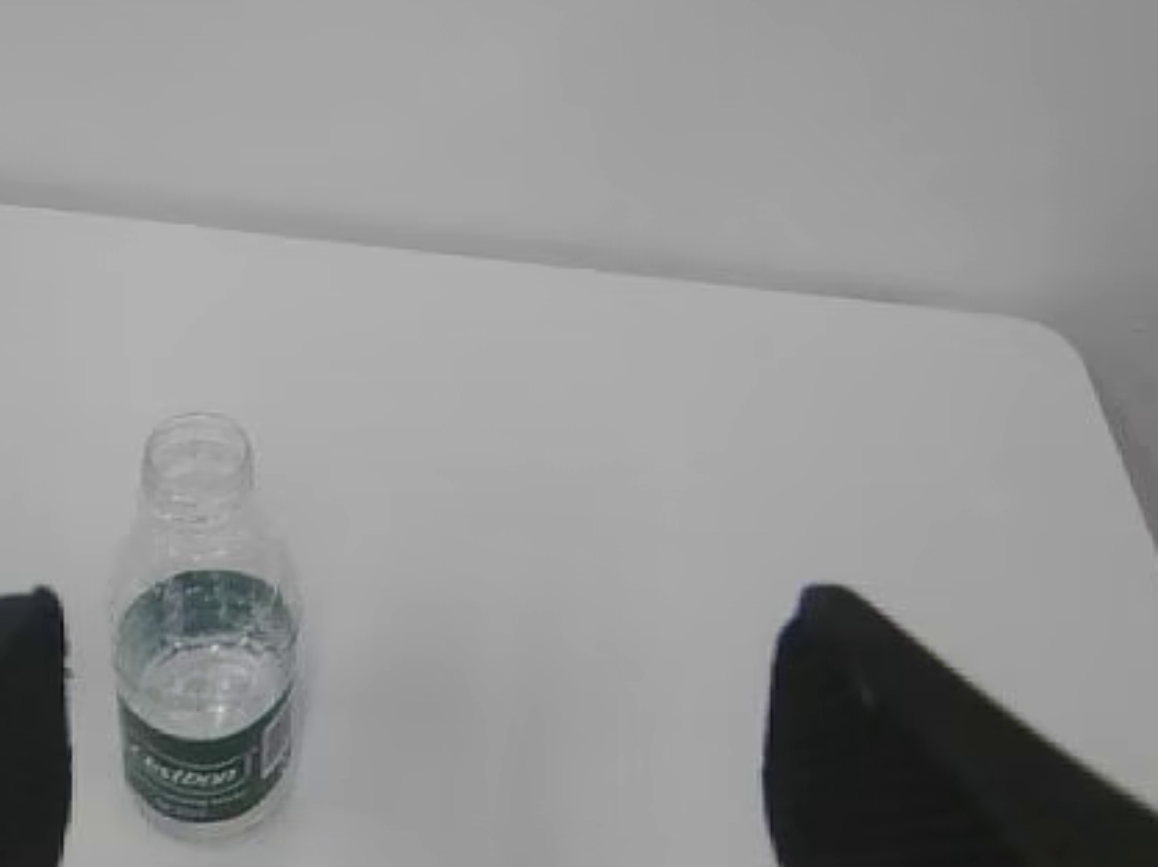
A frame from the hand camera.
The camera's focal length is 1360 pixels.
1. Starting from the middle of the photo, should the arm slide left or right to avoid the bottle located at [206, 616]?
right
2. For a person standing where the camera is and facing the same way, which hand, right or left, is farther from the bottle located at [206, 616]?
right
